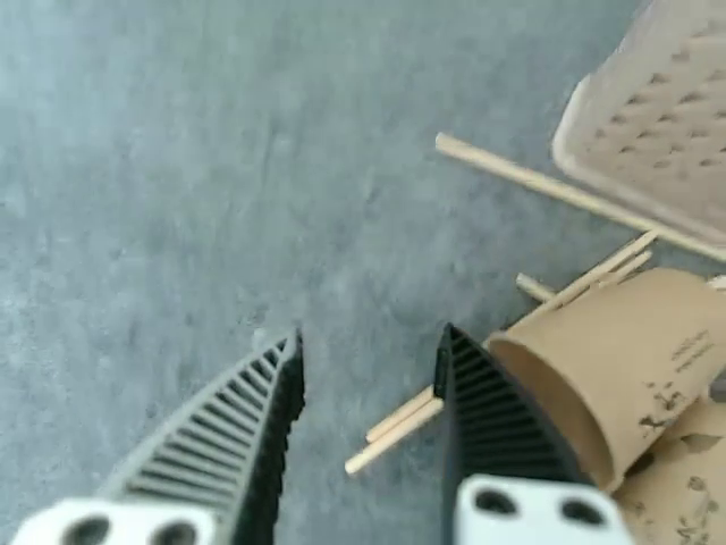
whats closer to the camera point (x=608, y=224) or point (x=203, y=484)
point (x=203, y=484)
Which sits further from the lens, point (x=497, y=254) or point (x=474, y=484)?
point (x=497, y=254)
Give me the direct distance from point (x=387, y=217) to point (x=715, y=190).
6.6 in
